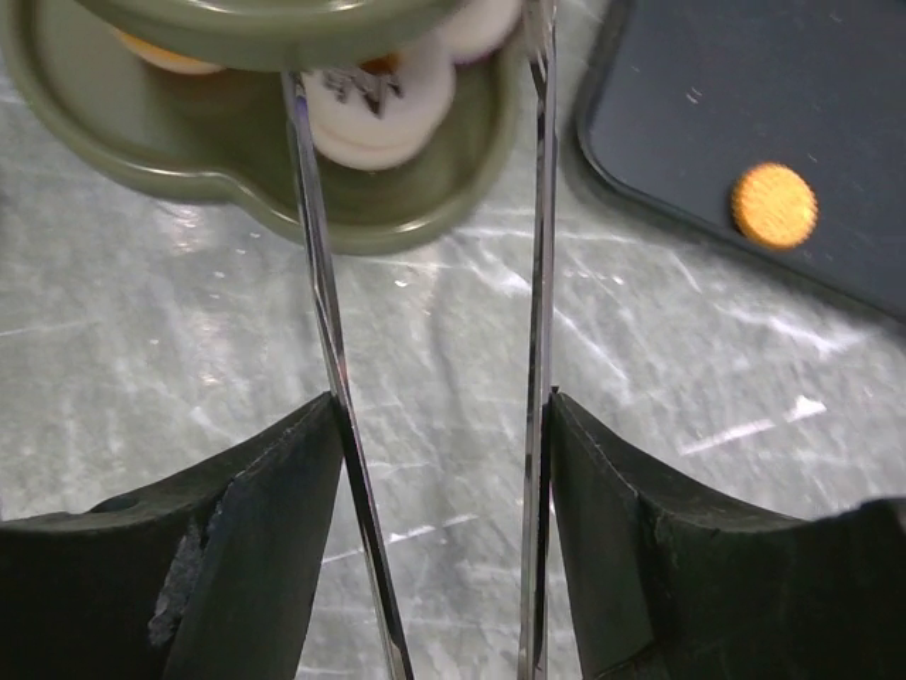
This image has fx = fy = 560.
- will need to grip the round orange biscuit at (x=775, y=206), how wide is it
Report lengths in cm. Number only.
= 5.0
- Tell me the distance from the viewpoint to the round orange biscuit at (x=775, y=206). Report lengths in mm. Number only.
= 315
